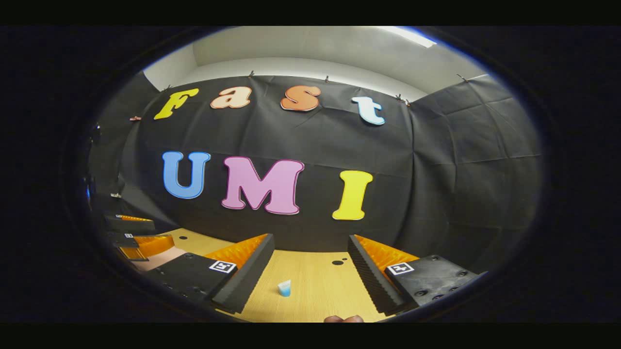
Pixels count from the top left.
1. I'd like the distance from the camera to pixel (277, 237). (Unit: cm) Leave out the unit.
67.0
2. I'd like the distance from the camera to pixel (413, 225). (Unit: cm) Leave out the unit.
65.7
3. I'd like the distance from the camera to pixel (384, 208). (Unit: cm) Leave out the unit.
70.1
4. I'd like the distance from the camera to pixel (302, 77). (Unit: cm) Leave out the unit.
61.8
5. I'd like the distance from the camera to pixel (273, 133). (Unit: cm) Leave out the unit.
61.4
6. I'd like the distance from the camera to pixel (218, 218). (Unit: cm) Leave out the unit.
62.5
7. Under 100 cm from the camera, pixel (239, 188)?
yes
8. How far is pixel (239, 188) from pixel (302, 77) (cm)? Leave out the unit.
79.2
